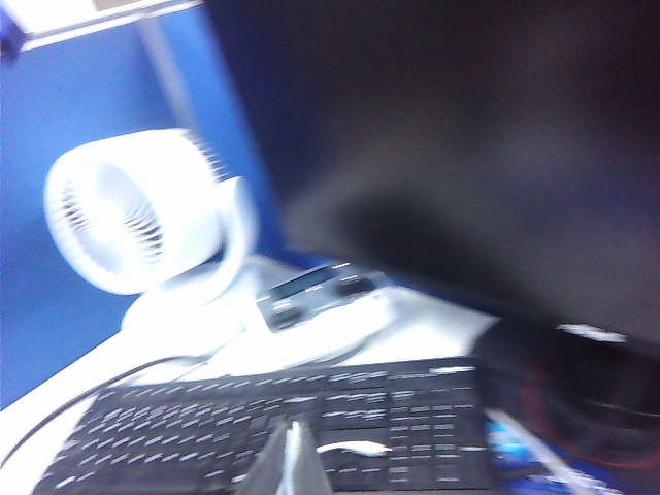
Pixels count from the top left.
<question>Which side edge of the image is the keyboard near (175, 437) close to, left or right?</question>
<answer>left</answer>
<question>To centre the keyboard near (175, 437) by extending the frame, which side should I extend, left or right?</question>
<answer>left</answer>
